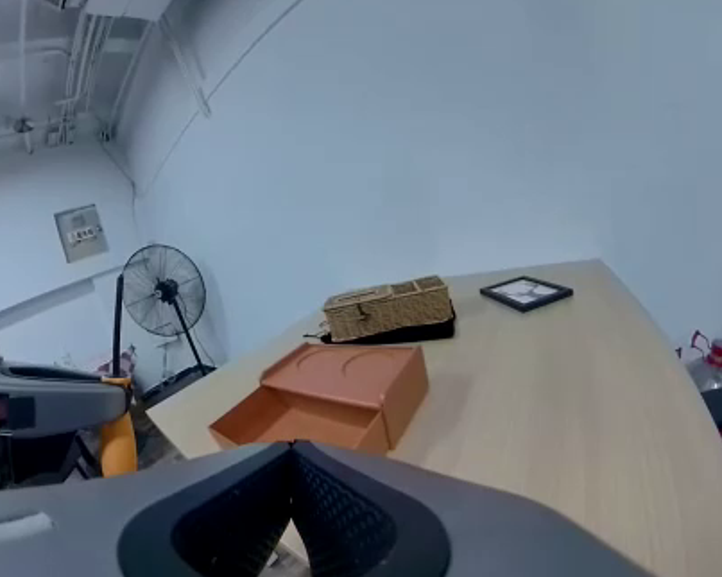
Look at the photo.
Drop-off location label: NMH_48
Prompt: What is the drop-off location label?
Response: NMH_48

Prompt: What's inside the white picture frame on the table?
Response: The frame is black, not white.

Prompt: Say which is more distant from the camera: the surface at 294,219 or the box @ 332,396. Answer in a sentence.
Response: That's the surface at 294,219.

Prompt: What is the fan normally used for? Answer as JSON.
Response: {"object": "fan", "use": "moving air to cool a space"}

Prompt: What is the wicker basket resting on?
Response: The wicker basket is resting on a black object on the table.

